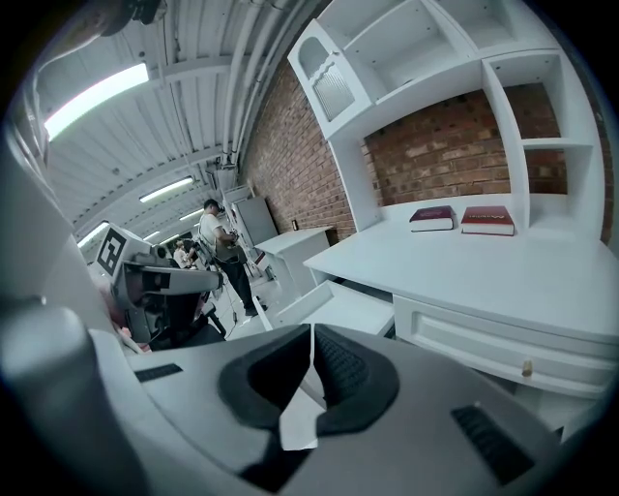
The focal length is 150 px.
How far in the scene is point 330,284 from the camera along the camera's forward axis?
2.068 ft

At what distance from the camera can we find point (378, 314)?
0.42 m

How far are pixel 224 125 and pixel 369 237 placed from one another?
2443 mm

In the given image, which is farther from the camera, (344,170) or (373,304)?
(344,170)

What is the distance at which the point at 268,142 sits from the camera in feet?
5.57

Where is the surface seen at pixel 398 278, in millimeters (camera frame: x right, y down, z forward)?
(202, 64, 298)

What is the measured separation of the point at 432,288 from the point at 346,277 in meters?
0.22

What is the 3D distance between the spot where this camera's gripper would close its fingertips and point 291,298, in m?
1.88

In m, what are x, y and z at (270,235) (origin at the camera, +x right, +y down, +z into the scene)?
(-0.705, -0.258, 2.587)

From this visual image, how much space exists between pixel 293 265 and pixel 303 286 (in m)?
0.21

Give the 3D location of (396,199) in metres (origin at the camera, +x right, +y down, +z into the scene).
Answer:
(0.525, -0.310, 0.788)

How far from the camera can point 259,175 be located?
2.39 meters

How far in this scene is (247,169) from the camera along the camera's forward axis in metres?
2.85

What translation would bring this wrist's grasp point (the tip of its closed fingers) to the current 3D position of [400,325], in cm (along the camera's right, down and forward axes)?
(22.3, 12.6, 18.5)

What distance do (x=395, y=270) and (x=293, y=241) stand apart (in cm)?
104.1

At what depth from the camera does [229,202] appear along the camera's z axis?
2.76 m

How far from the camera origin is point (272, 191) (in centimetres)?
222.5

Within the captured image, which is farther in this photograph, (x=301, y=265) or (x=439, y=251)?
(x=301, y=265)

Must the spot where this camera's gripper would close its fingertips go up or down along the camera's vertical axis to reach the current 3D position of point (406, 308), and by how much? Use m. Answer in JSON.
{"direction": "down", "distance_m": 0.070}

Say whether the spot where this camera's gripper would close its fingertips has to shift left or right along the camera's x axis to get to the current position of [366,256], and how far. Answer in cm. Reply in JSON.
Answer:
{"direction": "right", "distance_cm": 19.3}

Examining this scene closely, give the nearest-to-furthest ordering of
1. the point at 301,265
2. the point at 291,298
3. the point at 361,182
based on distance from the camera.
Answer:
the point at 361,182 → the point at 301,265 → the point at 291,298

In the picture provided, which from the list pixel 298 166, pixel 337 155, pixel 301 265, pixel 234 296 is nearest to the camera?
pixel 337 155

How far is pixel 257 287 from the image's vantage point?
103.38 inches

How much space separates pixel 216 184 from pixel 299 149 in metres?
3.42

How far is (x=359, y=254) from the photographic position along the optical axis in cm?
49.9

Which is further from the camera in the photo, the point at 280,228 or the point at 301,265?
the point at 280,228

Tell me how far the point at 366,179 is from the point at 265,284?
2.43 metres
